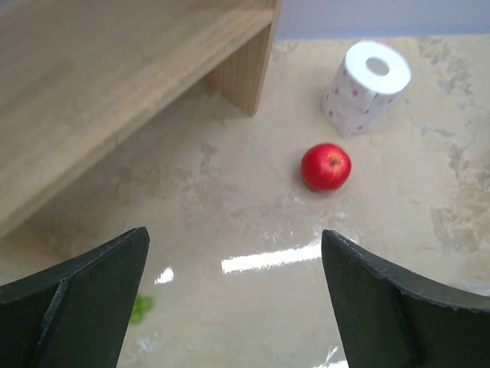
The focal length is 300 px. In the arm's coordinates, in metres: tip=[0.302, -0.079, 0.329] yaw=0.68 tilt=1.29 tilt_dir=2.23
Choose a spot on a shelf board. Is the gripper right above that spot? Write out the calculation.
Shelf board: pixel (90, 68)
Going straight down, the gripper lands at: (223, 297)
Error right in the picture ≈ -0.138 m
Error up in the picture ≈ 0.185 m
Picture right, in the arm's axes = (cos(yaw), sin(yaw)) = (cos(0.68), sin(0.68)) = (0.778, 0.629)
Picture up, in the arm's axes = (-sin(yaw), cos(yaw)) = (-0.629, 0.778)
Move = error right × picture right + error up × picture up = -0.138 × (0.778, 0.629) + 0.185 × (-0.629, 0.778) = (-0.224, 0.057) m
Target = tip + move = (0.302, -0.079) + (-0.224, 0.057) = (0.078, -0.022) m
Length of the move = √((-0.224)² + 0.057²) = 0.231 m
Lined up (within 0.02 m)? 0.231 ≥ 0.02, so no
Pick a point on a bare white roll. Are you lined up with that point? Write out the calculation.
Bare white roll: pixel (373, 74)
Going straight down, the gripper lands at: (223, 297)
Error right in the picture ≈ 0.221 m
Error up in the picture ≈ 0.314 m
Picture right, in the arm's axes = (cos(yaw), sin(yaw)) = (cos(0.68), sin(0.68)) = (0.778, 0.629)
Picture up, in the arm's axes = (-sin(yaw), cos(yaw)) = (-0.629, 0.778)
Move = error right × picture right + error up × picture up = 0.221 × (0.778, 0.629) + 0.314 × (-0.629, 0.778) = (-0.026, 0.383) m
Target = tip + move = (0.302, -0.079) + (-0.026, 0.383) = (0.276, 0.304) m
Length of the move = √((-0.026)² + 0.383²) = 0.384 m
Lined up (within 0.02 m)? 0.384 ≥ 0.02, so no
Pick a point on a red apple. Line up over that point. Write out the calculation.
Red apple: pixel (325, 162)
Going straight down, the gripper lands at: (223, 297)
Error right in the picture ≈ 0.144 m
Error up in the picture ≈ 0.182 m
Picture right, in the arm's axes = (cos(yaw), sin(yaw)) = (cos(0.68), sin(0.68)) = (0.778, 0.629)
Picture up, in the arm's axes = (-sin(yaw), cos(yaw)) = (-0.629, 0.778)
Move = error right × picture right + error up × picture up = 0.144 × (0.778, 0.629) + 0.182 × (-0.629, 0.778) = (-0.002, 0.232) m
Target = tip + move = (0.302, -0.079) + (-0.002, 0.232) = (0.300, 0.153) m
Length of the move = √((-0.002)² + 0.232²) = 0.232 m
Lined up before moving (within 0.02 m)? 0.232 ≥ 0.02, so no
